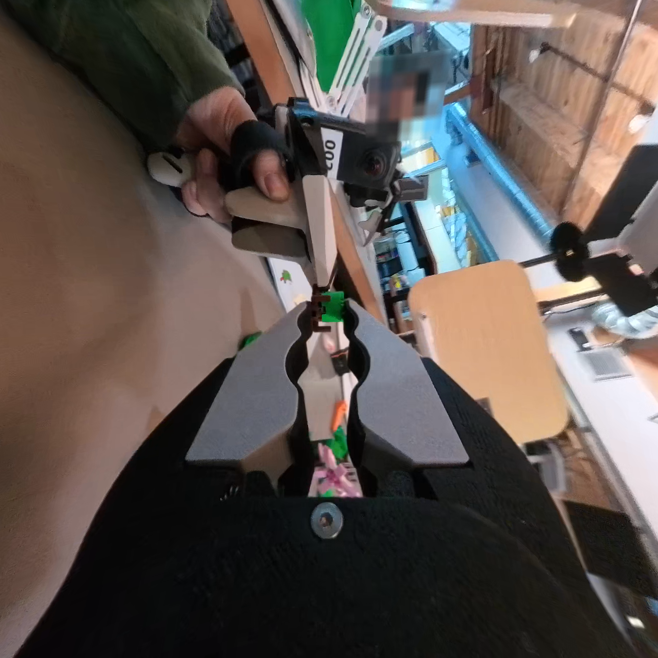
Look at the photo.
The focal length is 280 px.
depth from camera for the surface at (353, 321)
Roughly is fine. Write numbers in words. twelve centimetres
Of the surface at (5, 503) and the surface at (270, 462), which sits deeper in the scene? the surface at (5, 503)
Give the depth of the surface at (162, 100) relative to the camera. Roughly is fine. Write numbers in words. seventeen centimetres
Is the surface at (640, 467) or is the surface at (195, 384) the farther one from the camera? the surface at (640, 467)
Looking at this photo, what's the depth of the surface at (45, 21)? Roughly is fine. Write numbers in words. fourteen centimetres
